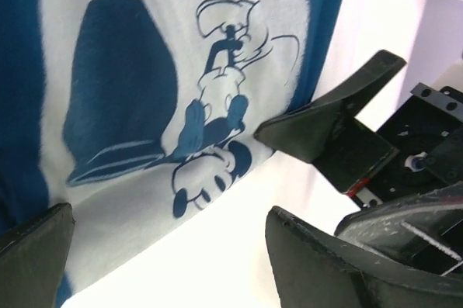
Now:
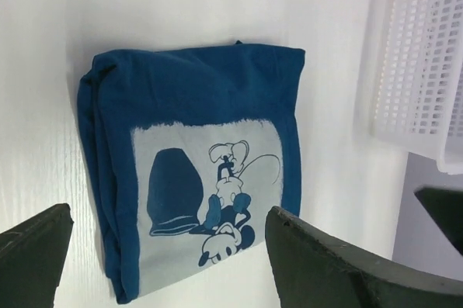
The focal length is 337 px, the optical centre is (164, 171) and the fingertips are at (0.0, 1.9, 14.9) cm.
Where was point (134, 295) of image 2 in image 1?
[67, 295]
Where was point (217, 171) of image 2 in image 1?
[207, 54]
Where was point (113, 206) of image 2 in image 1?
out of view
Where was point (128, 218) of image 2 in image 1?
[19, 155]
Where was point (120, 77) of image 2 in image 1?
out of view
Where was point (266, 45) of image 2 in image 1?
out of view
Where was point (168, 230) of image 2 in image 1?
[104, 169]
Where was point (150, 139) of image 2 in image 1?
out of view
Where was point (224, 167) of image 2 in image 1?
[222, 48]
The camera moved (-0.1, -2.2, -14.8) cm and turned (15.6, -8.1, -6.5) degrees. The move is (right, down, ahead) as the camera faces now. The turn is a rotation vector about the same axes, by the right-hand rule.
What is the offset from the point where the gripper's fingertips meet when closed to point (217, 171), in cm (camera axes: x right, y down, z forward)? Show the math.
In image 1: (207, 54)
Lens distortion: small
With the camera's turn undone = (207, 54) rotated by (-15.6, 8.1, 6.5) degrees = (261, 156)
Disparity in x = 261 − 217 = 44 px
Pixels from centre = 261 − 164 = 97 px
Depth = (focal length × move right − pixels from centre × move ahead) ÷ disparity = (337 × (-0.1) − 97 × (-14.8)) ÷ 44 = (-33.7 − (-1435.6)) ÷ 44 = 1401.9 ÷ 44 = 31.9 cm
Right of the camera = (x − centre x) × depth ÷ focal length = (217 − 164) × 31.9 ÷ 337 = 5.0 cm
Down from the camera = (y − centre y) × depth ÷ focal length = (171 − 171) × 31.9 ÷ 337 = 0.0 cm
From the fingertips = (right, down, depth) − fingertips = (5.0, 0.0, 31.9) − (0.0, 1.9, 14.9) = (5.0, -1.9, 17.0) cm
Between the fingers? no
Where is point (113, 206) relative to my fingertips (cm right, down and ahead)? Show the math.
In image 1: out of view, so can't triangulate
Estimated depth ≈ 26.8 cm
Right of the camera = (x − centre x) × depth ÷ focal length = (113 − 164) × 26.8 ÷ 337 = -4.1 cm
Down from the camera = (y − centre y) × depth ÷ focal length = (206 − 171) × 26.8 ÷ 337 = 2.8 cm
From the fingertips = (right, down, depth) − fingertips = (-4.1, 2.8, 26.8) − (0.0, 1.9, 14.9) = (-4.1, 0.9, 11.9) cm
Between the fingers? no
